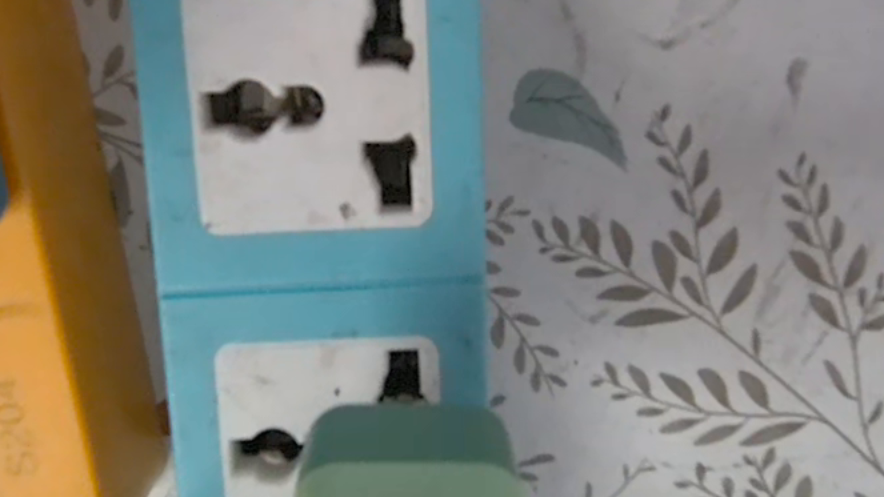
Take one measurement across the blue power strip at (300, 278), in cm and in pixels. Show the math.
Physical size ≈ 4.9 cm
Edges: (158, 292), (483, 262)
Apparent size = sqrt((483 - 158)^2 + (292 - 262)^2) = 326 px
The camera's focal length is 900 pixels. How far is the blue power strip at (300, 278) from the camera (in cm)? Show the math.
Distance from the camera = focal length * physical size / apparent size = 900 * 4.9 / 326 = 13.5 cm
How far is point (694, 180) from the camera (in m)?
0.16
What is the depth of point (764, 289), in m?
0.16
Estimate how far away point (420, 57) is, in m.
0.13
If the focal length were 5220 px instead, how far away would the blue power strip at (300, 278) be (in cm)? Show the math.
Distance from the camera = focal length * physical size / apparent size = 5220 * 4.9 / 326 = 78.5 cm
